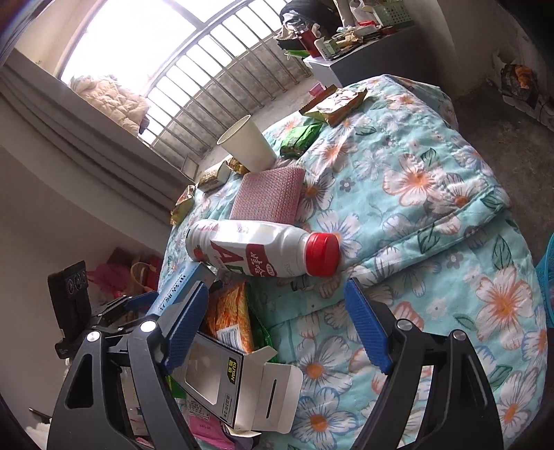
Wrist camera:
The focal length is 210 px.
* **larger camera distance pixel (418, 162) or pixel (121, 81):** Pixel (121, 81).
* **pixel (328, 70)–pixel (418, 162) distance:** 805 mm.
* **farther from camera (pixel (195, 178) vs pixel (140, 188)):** Pixel (195, 178).
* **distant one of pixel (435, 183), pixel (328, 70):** Pixel (328, 70).
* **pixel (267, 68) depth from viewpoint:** 1690 mm.
